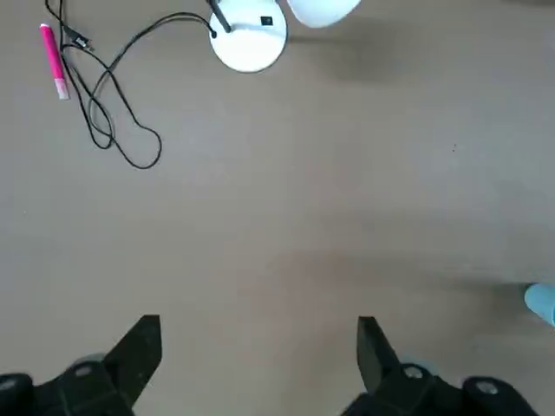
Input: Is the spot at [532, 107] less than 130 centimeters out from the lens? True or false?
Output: True.
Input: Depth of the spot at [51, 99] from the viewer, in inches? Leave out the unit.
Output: 24.9
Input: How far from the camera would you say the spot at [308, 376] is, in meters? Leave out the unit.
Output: 0.688
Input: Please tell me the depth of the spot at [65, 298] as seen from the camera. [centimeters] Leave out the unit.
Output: 68.0
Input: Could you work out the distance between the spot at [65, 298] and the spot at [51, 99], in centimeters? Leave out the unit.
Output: 39.4
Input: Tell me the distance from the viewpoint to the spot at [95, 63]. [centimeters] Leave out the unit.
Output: 62.2
